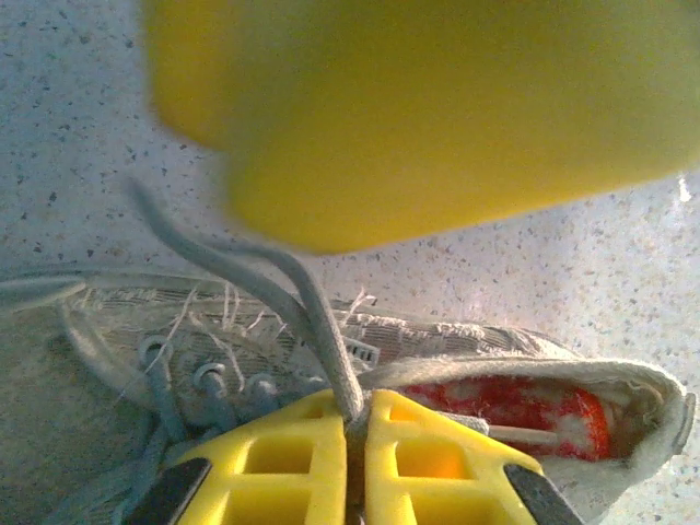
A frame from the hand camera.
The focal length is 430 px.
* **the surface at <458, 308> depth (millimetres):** 198
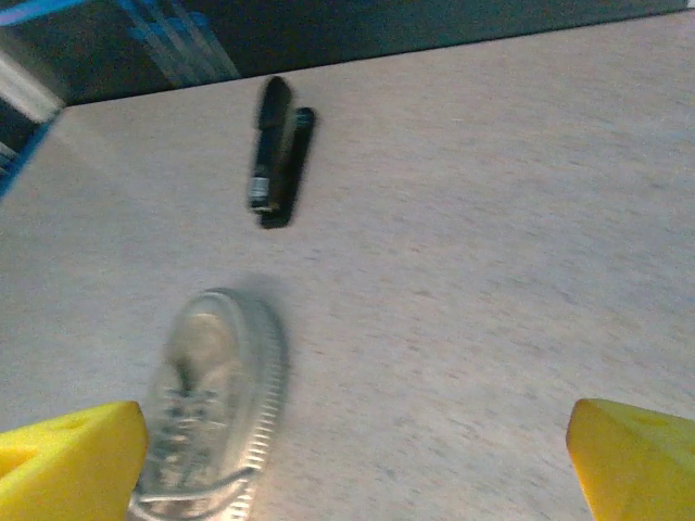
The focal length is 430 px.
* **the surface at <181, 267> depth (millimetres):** 439
